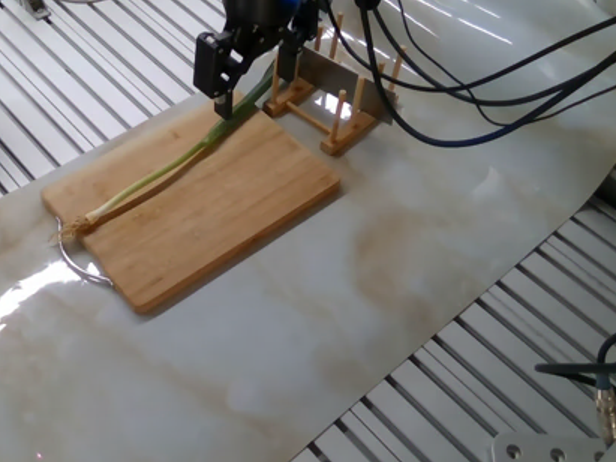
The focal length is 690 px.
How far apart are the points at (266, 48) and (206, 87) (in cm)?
7.4
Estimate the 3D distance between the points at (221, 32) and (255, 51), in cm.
4.2
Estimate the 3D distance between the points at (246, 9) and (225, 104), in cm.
11.0
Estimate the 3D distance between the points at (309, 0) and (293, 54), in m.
0.062
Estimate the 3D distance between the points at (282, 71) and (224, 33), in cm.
12.8
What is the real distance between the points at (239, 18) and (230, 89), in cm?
7.5
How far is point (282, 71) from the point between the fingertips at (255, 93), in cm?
4.2
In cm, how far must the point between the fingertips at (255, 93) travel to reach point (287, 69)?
4.4
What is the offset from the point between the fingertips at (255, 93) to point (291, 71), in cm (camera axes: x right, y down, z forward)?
3.9, -2.4, 0.0
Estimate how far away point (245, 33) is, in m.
0.651
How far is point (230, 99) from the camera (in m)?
0.700
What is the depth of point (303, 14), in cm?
70.7
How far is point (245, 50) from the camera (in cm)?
66.7
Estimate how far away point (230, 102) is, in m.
0.703
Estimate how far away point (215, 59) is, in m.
0.642
